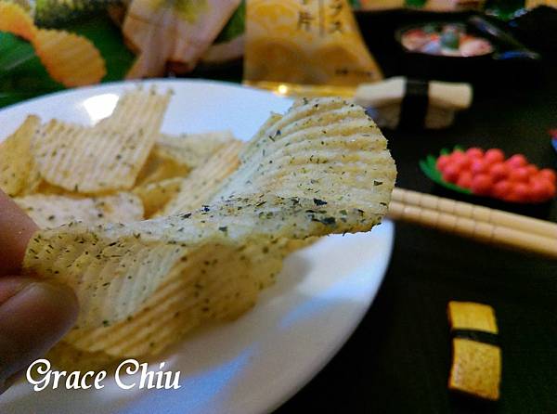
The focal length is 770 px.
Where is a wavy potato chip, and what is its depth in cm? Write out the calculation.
Pixel: (246, 210)
Edges: (26, 271), (385, 143)
Apparent span = sqrt((385 - 26)^2 + (271 - 143)^2) = 381 px
Real span ≈ 7.0 cm
Distance = focal length * real span / apparent span = 770 * 7.0 / 381 = 14.1 cm
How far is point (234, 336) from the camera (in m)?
0.169
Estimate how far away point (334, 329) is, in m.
0.164
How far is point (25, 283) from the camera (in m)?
0.137
